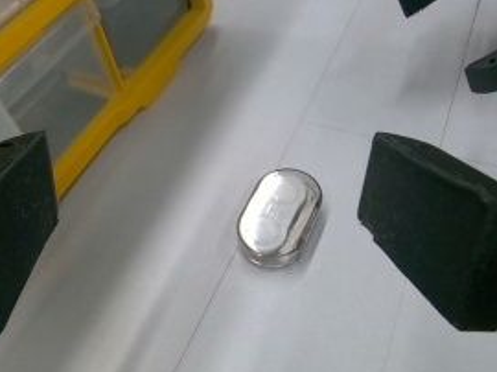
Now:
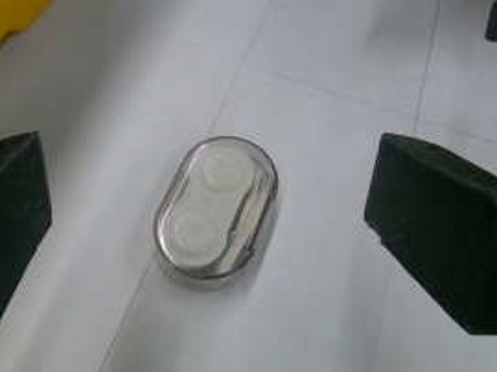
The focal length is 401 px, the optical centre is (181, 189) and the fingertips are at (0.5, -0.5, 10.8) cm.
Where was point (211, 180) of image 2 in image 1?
[276, 197]
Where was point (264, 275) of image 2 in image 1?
[315, 262]
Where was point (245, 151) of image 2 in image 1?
[300, 178]
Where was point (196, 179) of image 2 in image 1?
[265, 196]
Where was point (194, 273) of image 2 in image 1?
[263, 254]
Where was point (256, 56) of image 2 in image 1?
[311, 114]
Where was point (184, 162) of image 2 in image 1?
[257, 186]
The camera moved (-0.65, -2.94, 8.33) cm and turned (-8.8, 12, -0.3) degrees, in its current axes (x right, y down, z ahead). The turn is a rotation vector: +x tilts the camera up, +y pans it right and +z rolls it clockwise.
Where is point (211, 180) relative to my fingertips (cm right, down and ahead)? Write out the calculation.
Match in image 1: (276, 197)
Lens distortion: small
Corrected for the turn = (276, 197) rotated by (8.8, -12, 0.3) degrees = (191, 136)
Shift in y = 136 - 180 = -44 px
Pixels from centre = 136 - 189 = -53 px
Depth = (focal length × move down - pixels from centre × move ahead) / shift = (401 × (-2.94) - (-53) × 8.33) / (-44) = (-1178.94 - (-441.49)) / (-44) = -737.45 / (-44) = 16.8 cm
Right of the camera = (x - centre x) × depth / focal length = (211 - 181) × 16.8 / 401 = 1.3 cm
Down from the camera = (y - centre y) × depth / focal length = (180 - 189) × 16.8 / 401 = -0.4 cm
From the fingertips = (right, down, depth) - fingertips = (1.3, -0.4, 16.8) - (0.5, -0.5, 10.8) = (0.8, 0.1, 6.0) cm
Would closing now pinch that exact spot? no
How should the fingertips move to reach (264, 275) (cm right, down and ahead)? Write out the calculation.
Match in image 1: (315, 262)
Lens distortion: small
Corrected for the turn = (315, 262) rotated by (8.8, -12, 0.3) degrees = (225, 198)
Shift in y = 198 - 275 = -77 px
Pixels from centre = 198 - 189 = 9 px
Depth = (focal length × move down - pixels from centre × move ahead) / shift = (401 × (-2.94) - 9 × 8.33) / (-77) = (-1178.94 - 74.97) / (-77) = -1253.91 / (-77) = 16.3 cm
Right of the camera = (x - centre x) × depth / focal length = (264 - 181) × 16.3 / 401 = 3.4 cm
Down from the camera = (y - centre y) × depth / focal length = (275 - 189) × 16.3 / 401 = 3.5 cm
From the fingertips = (right, down, depth) - fingertips = (3.4, 3.5, 16.3) - (0.5, -0.5, 10.8) = (2.9, 4.0, 5.5) cm
Would closing now pinch that exact spot? no
